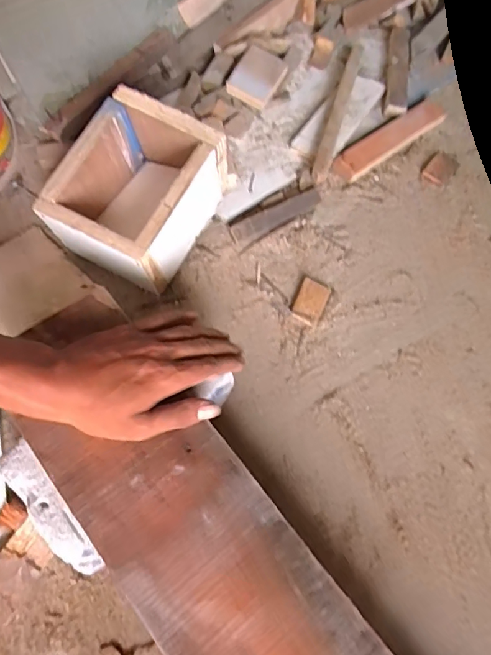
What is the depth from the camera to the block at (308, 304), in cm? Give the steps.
Opposite edges: (319, 281), (302, 321)
Real size parallel to the image plane ≈ 4.8 cm
Size in the image = √((319 − 302)² + (321 − 281)²) = 43 px
Focal length ≈ 480 px
Distance from the camera = focal length × real size ÷ size in the image = 480 × 4.8 ÷ 43 = 53.6 cm
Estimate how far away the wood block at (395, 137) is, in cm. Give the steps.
Opposite edges: (336, 175), (439, 105)
Real size parallel to the image plane ≈ 16.7 cm
Size in the image = √((439 − 336)² + (175 − 105)²) = 125 px
Distance from the camera = focal length × real size ÷ size in the image = 480 × 16.7 ÷ 125 = 64.1 cm
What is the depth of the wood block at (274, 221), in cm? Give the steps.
Opposite edges: (233, 239), (319, 193)
Real size parallel to the image plane ≈ 11.8 cm
Size in the image = √((319 − 233)² + (239 − 193)²) = 98 px
Distance from the camera = focal length × real size ÷ size in the image = 480 × 11.8 ÷ 98 = 57.8 cm
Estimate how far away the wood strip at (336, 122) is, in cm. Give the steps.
Opposite edges: (358, 43), (316, 184)
Real size parallel to the image plane ≈ 19.8 cm
Size in the image = √((358 − 316)² + (184 − 43)²) = 147 px
Distance from the camera = focal length × real size ÷ size in the image = 480 × 19.8 ÷ 147 = 64.7 cm
